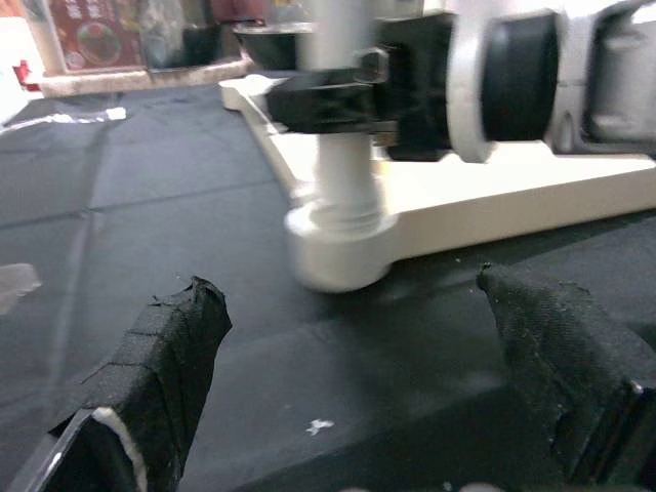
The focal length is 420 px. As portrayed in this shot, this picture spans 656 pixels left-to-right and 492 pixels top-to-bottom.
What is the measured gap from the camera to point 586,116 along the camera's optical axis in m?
0.15

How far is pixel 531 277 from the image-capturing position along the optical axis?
0.09m

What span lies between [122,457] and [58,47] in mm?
1184

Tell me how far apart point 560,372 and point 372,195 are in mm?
149

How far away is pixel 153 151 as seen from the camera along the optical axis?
1.572ft

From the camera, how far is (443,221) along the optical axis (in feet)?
0.86

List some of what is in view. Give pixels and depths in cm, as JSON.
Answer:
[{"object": "socket", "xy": [338, 247], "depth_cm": 21.5}]

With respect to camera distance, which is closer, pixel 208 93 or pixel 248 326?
pixel 248 326

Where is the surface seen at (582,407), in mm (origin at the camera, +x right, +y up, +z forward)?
(42, -27, 69)

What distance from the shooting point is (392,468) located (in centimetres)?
15.9

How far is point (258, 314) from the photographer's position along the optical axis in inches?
9.09

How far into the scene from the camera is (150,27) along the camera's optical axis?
3.100 feet

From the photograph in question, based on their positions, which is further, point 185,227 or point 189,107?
point 189,107

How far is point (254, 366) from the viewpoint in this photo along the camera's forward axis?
0.20 metres

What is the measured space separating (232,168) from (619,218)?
34.7cm

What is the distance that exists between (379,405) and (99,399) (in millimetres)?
140

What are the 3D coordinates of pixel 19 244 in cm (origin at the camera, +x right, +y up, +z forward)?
(-23.1, 0.3, 30.1)

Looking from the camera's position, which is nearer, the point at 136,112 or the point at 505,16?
the point at 505,16
